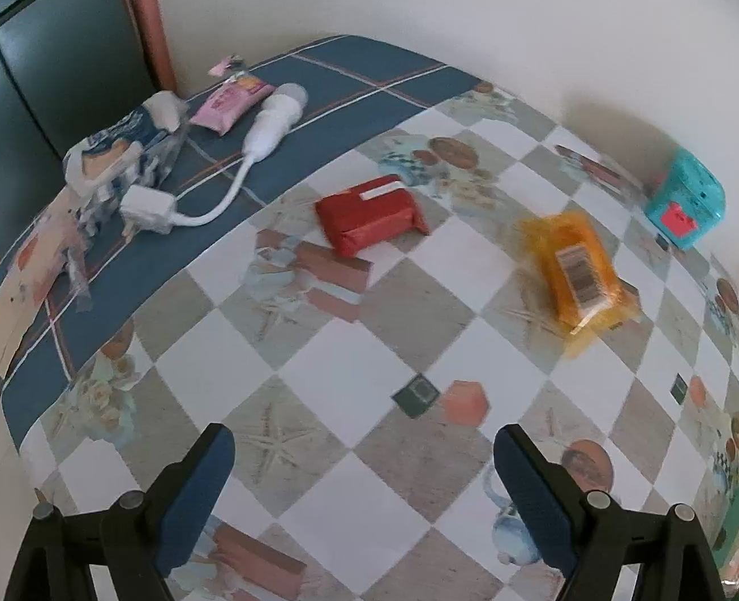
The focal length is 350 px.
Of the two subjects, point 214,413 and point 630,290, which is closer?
point 214,413

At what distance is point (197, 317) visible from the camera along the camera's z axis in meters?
0.222

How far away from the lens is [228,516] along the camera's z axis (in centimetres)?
16.1

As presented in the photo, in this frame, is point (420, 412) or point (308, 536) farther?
point (420, 412)

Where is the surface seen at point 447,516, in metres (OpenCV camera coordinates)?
(0.046, 0.122, 0.168)

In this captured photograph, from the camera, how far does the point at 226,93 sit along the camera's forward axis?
1.015ft

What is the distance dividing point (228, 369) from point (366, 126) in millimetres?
270

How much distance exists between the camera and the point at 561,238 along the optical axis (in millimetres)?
220

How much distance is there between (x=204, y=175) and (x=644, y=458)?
44.7 cm

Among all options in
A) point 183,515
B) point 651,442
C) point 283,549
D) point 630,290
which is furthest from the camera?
point 630,290

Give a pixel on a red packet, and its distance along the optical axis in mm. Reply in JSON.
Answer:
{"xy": [370, 214], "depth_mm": 235}

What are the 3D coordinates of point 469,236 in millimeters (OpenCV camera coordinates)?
(78, -51, 263)

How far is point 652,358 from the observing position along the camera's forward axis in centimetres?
21.8

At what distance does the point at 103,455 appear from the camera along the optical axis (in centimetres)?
16.9

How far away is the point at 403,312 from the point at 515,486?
152 mm

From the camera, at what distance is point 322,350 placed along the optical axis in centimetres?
21.4

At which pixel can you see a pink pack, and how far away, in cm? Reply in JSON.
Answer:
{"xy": [233, 102], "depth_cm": 31.3}

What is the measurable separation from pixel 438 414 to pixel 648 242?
0.998ft

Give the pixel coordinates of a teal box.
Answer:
(686, 207)

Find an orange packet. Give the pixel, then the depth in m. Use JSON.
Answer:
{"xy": [579, 272], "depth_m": 0.204}

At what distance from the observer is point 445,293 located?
0.778 feet
